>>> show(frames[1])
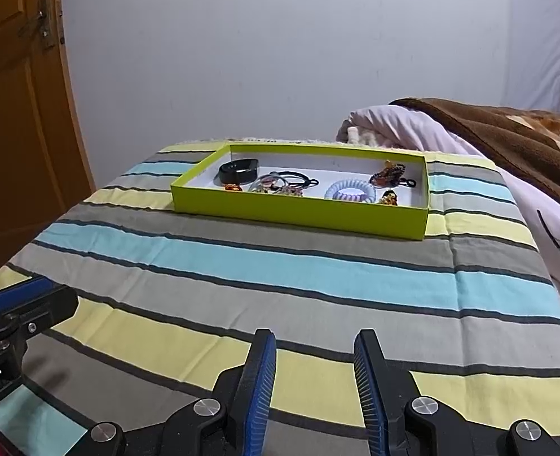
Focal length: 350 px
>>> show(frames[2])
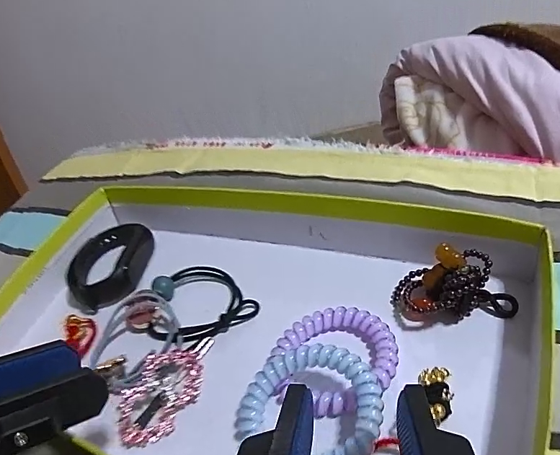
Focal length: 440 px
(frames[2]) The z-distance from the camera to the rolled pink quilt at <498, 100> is 422 mm.
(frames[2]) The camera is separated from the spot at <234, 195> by 248 mm.
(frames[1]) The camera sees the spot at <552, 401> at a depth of 144 mm.
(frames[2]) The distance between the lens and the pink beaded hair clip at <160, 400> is 181 mm.
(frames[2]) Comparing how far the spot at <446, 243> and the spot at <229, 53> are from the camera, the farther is the spot at <229, 53>.
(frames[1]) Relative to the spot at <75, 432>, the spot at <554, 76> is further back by 1357 mm.
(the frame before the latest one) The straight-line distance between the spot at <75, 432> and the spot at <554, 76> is 2531 mm.
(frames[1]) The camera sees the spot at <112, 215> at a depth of 406 mm.
